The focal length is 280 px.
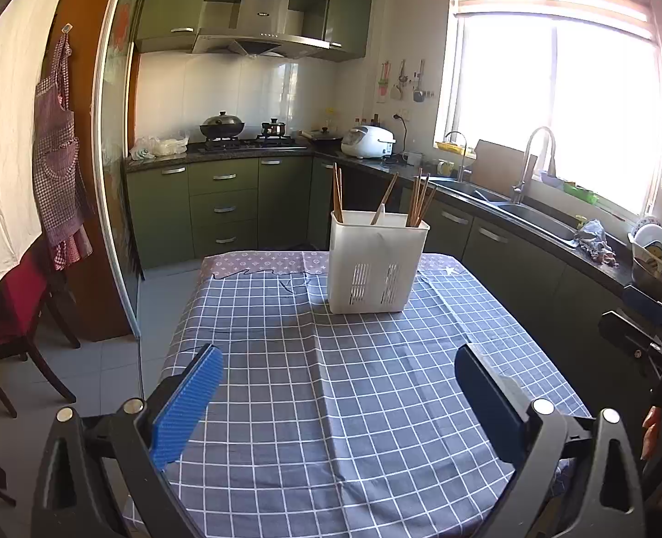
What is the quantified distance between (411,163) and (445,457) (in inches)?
70.86

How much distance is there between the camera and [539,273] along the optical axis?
2.508 feet

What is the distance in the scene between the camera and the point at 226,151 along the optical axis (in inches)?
62.95

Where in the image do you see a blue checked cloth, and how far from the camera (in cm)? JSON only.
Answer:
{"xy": [341, 382], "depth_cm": 34.1}

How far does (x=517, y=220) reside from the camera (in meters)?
0.853

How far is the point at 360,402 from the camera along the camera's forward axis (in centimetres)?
31.4

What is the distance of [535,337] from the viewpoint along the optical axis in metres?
0.800

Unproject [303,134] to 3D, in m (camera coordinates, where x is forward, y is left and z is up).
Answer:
(1.845, 0.199, 0.949)

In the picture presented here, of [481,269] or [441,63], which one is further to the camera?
[441,63]

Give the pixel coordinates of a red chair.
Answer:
(10, 308)

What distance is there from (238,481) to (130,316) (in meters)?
1.302

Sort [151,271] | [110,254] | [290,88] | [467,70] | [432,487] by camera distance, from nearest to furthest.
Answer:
[432,487] → [110,254] → [467,70] → [151,271] → [290,88]

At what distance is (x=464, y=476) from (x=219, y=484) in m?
0.254

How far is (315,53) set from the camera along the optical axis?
1736 millimetres

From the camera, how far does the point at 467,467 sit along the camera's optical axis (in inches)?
9.00

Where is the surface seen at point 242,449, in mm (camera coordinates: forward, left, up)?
(242, 94, -189)

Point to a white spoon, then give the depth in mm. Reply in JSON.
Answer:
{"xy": [380, 214], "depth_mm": 440}

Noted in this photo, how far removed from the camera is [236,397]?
0.991ft

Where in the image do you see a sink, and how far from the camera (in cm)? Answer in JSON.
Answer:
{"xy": [524, 212], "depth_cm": 111.0}

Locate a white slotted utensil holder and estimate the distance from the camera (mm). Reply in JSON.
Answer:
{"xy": [375, 265], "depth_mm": 421}

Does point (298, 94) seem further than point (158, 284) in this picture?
Yes

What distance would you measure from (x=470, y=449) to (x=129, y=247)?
1.845m
